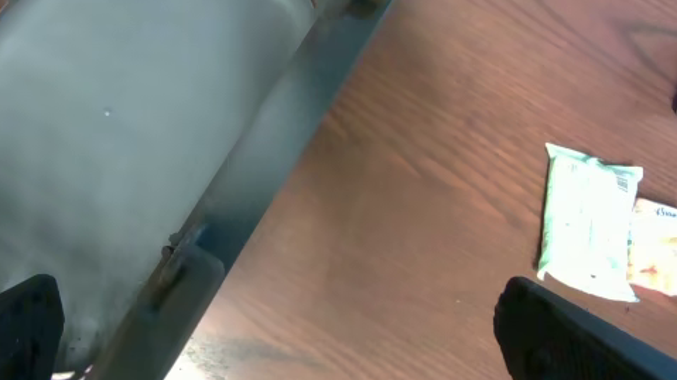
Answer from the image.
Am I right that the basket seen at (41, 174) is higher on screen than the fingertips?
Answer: Yep.
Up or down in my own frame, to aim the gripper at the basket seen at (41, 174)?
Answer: To aim directly at the basket seen at (41, 174), the end effector must shift, in its own frame, down.
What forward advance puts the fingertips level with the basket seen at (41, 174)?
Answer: Around 26.3 centimeters forward.
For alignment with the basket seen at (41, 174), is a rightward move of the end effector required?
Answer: Nope.
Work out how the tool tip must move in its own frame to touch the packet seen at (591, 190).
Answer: Go 29.5 centimeters to the right, 15.7 centimeters down and 29.1 centimeters forward.
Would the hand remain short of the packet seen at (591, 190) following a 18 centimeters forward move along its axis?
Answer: Yep.
